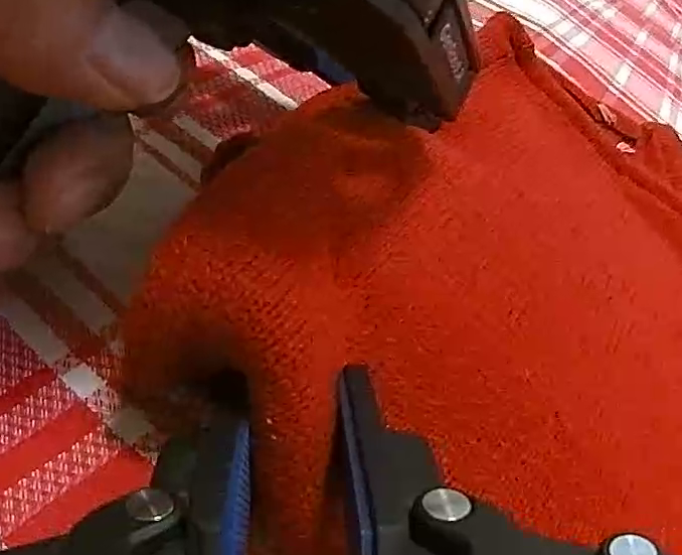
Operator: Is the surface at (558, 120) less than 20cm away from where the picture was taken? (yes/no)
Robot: no
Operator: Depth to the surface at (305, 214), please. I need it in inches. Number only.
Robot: 5.1
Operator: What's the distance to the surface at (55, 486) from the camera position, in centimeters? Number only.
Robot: 10.4
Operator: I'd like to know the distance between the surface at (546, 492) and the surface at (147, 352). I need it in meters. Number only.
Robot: 0.093
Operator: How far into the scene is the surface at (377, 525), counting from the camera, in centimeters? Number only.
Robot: 7.9
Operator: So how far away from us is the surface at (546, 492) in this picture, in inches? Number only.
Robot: 5.2
